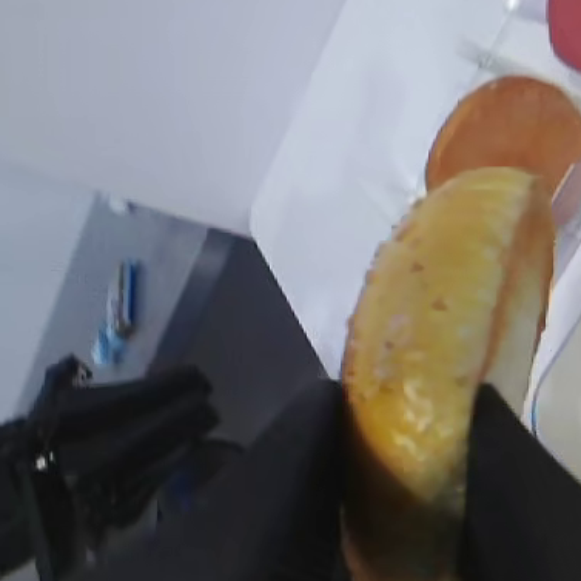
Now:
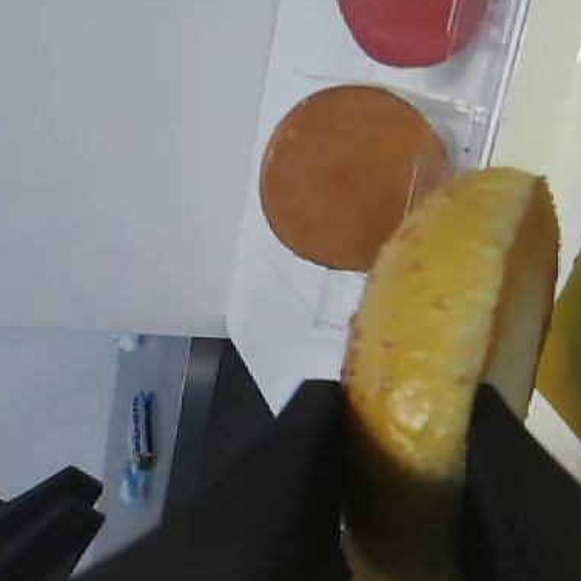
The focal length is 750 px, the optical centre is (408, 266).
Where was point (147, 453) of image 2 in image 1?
[128, 322]
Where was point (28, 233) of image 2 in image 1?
[83, 90]
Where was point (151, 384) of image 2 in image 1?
[142, 256]
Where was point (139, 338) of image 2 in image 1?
[130, 204]
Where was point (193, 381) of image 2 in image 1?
[200, 268]
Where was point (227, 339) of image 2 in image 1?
[249, 239]
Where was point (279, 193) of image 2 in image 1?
[448, 163]
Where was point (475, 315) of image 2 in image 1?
moved
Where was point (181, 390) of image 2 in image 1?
[185, 275]
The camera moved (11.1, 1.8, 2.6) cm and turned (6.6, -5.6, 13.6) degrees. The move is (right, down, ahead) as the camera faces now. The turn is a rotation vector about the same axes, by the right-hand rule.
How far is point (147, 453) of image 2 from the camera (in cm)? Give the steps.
In image 1: (128, 322)
Lens distortion: small
Without the rotation = (128, 322) rotated by (-6.6, 5.6, -13.6) degrees = (234, 462)
Parallax in x = 234 − 147 = 87 px
Pixels from centre = 234 − 408 = -174 px
Depth = (focal length × move right − pixels from centre × move ahead) ÷ parallax = (750 × 11.1 − (-174) × 2.6) ÷ 87 = (8325 − (-452.4)) ÷ 87 = 8777.4 ÷ 87 = 100.9 cm
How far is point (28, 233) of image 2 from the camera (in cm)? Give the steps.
In image 1: (83, 90)
Lens distortion: small
Without the rotation = (83, 90) rotated by (-6.6, 5.6, -13.6) degrees = (150, 251)
Parallax in x = 150 − 28 = 122 px
Pixels from centre = 150 − 408 = -258 px
Depth = (focal length × move right − pixels from centre × move ahead) ÷ parallax = (750 × 11.1 − (-258) × 2.6) ÷ 122 = (8325 − (-670.8)) ÷ 122 = 8995.8 ÷ 122 = 73.7 cm
